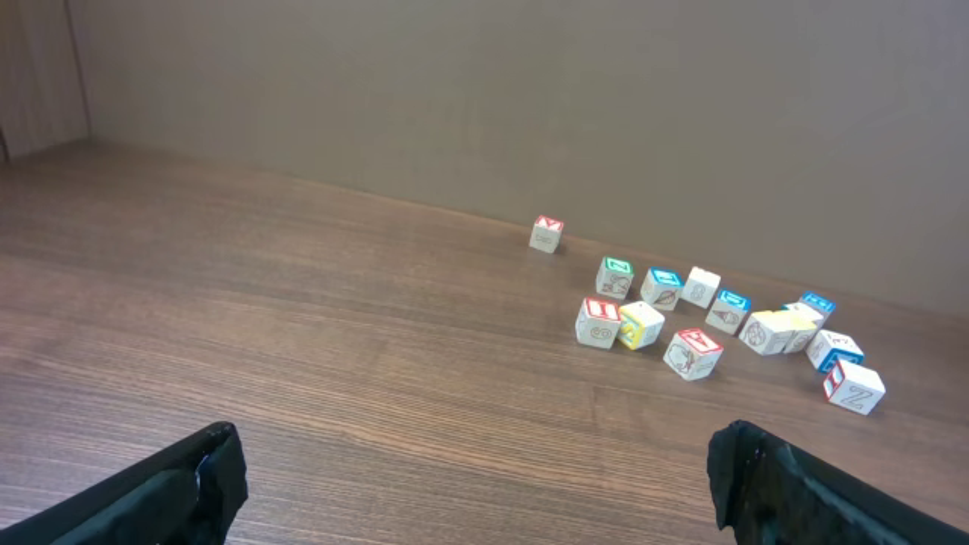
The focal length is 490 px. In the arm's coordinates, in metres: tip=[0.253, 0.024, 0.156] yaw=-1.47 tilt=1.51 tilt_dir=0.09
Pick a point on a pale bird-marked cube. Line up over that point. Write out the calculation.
Pale bird-marked cube: at (853, 380)
Going straight down, the gripper lands: below the image
Gap right in the image ≈ 0.341 m
Gap up in the image ≈ 0.247 m
Image right, in the arm's axes = (cos(yaw), sin(yaw)) = (cos(-1.47), sin(-1.47)) = (0.101, -0.995)
Image up, in the arm's axes = (-sin(yaw), cos(yaw)) = (0.995, 0.101)
Move = gap right × image right + gap up × image up = 0.341 × (0.101, -0.995) + 0.247 × (0.995, 0.101) = (0.280, -0.314) m
Target = tip + move = (0.253, 0.024) + (0.280, -0.314) = (0.533, -0.290) m
Distance to move = √(0.280² + (-0.314)²) = 0.421 m
Lined up to begin with (within 0.02 m)? 0.421 ≥ 0.02, so no
